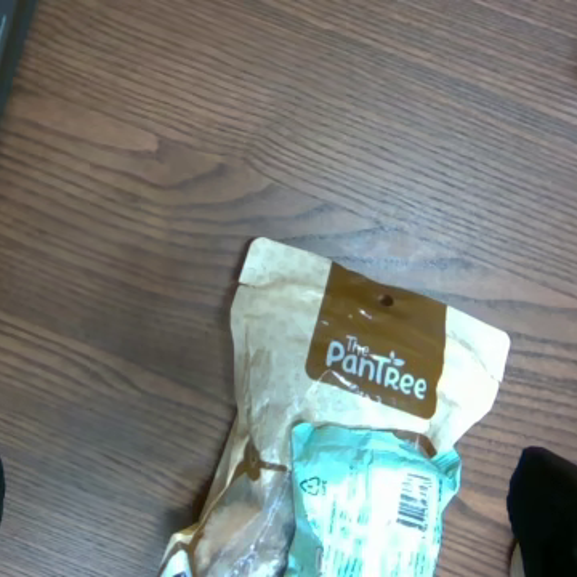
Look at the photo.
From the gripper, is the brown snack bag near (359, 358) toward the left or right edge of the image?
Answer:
Right.
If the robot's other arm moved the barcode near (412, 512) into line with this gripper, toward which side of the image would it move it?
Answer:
Left.
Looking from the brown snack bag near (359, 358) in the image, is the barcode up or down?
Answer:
Down.
